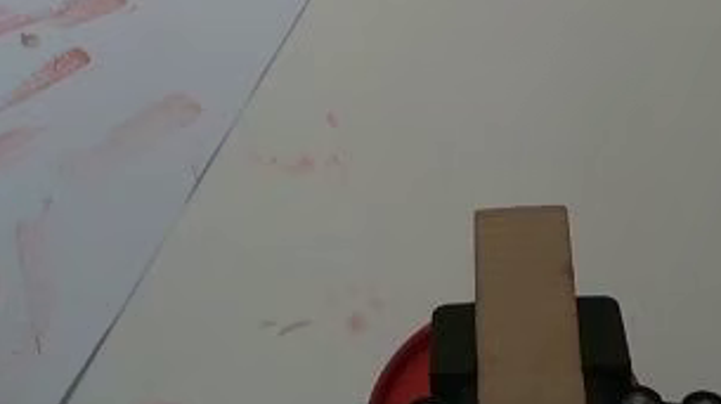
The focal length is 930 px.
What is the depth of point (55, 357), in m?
0.224
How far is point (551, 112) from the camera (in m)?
0.283
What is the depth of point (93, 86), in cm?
28.1
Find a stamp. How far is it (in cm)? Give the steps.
Location: (528, 339)
Edge pixels: (475, 361), (579, 357)
Size in pixels = sqrt((579 - 475)**2 + (361 - 357)**2) = 104 px
Actual size ~ 1.7 cm
Distance = focal length * actual size / size in pixels = 930 * 1.7 / 104 = 15.2 cm
